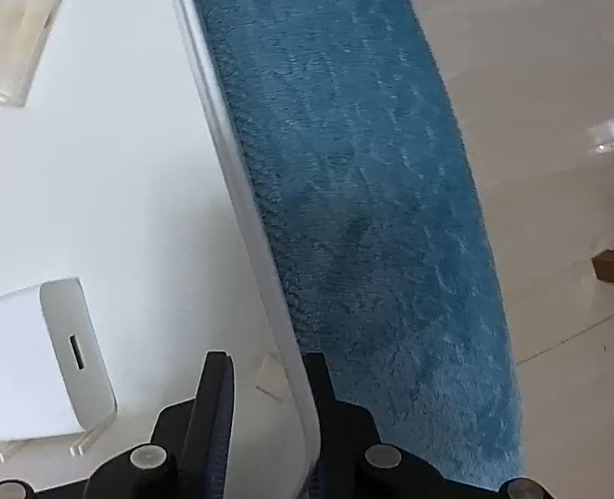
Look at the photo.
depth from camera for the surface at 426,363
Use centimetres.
15.9 centimetres
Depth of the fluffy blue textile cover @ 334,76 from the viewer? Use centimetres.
15.8 centimetres
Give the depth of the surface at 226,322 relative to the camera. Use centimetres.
16.1 centimetres
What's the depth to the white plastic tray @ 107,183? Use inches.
6.3 inches
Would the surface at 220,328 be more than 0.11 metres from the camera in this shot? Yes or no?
yes
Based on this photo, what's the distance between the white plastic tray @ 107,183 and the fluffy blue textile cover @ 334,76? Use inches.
3.6 inches
